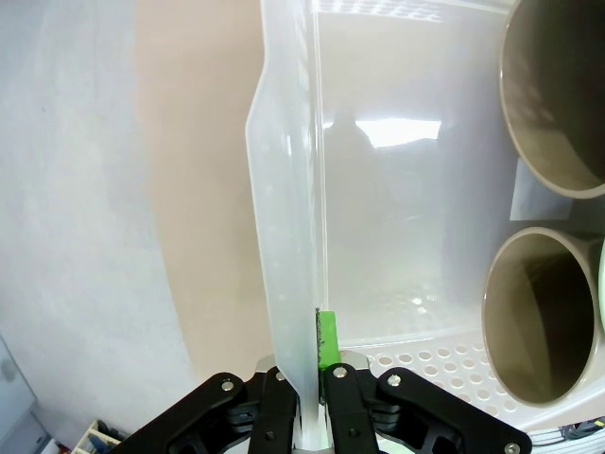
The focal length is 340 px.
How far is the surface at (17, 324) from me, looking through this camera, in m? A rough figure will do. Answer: 1.4 meters
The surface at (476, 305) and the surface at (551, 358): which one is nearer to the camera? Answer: The surface at (551, 358)
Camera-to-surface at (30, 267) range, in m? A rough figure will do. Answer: 1.2 meters
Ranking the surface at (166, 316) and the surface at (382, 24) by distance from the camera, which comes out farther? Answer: The surface at (166, 316)
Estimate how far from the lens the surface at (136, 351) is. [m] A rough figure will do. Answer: 1.4 meters
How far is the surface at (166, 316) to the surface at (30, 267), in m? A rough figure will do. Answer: 0.7 meters
